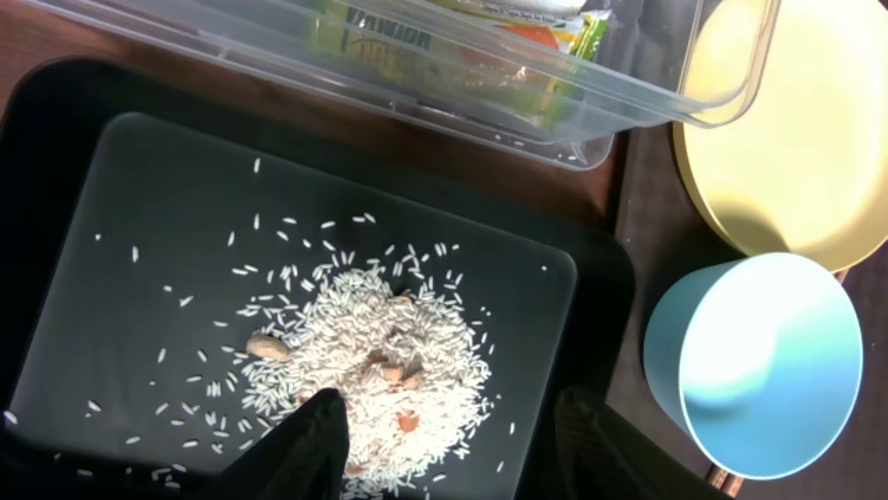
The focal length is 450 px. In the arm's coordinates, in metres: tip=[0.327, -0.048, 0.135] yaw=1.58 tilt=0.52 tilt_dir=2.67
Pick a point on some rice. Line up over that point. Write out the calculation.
Rice: at (364, 317)
Going straight down, the gripper lands at: (376, 315)
Error right in the picture ≈ -0.006 m
Error up in the picture ≈ 0.000 m
Picture right, in the arm's axes = (cos(yaw), sin(yaw)) = (cos(1.58), sin(1.58)) = (-0.009, 1.000)
Picture up, in the arm's axes = (-sin(yaw), cos(yaw)) = (-1.000, -0.009)
Move = error right * picture right + error up * picture up = -0.006 * (-0.009, 1.000) + 0.000 * (-1.000, -0.009) = (0.000, -0.006) m
Goal = tip + move = (0.327, -0.048) + (0.000, -0.006) = (0.327, -0.054) m
Distance to move = sqrt(0.000^2 + (-0.006)^2) = 0.006 m
Lined up to begin with (within 0.02 m)? 0.006 < 0.02, so yes
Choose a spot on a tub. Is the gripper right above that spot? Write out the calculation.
Tub: at (418, 84)
Going straight down, the gripper lands at: (376, 315)
Error right in the picture ≈ 0.018 m
Error up in the picture ≈ 0.116 m
Picture right, in the arm's axes = (cos(yaw), sin(yaw)) = (cos(1.58), sin(1.58)) = (-0.009, 1.000)
Picture up, in the arm's axes = (-sin(yaw), cos(yaw)) = (-1.000, -0.009)
Move = error right * picture right + error up * picture up = 0.018 * (-0.009, 1.000) + 0.116 * (-1.000, -0.009) = (-0.116, 0.017) m
Goal = tip + move = (0.327, -0.048) + (-0.116, 0.017) = (0.211, -0.031) m
Distance to move = sqrt((-0.116)^2 + 0.017^2) = 0.117 m
Lined up (within 0.02 m)? 0.117 >= 0.02, so no
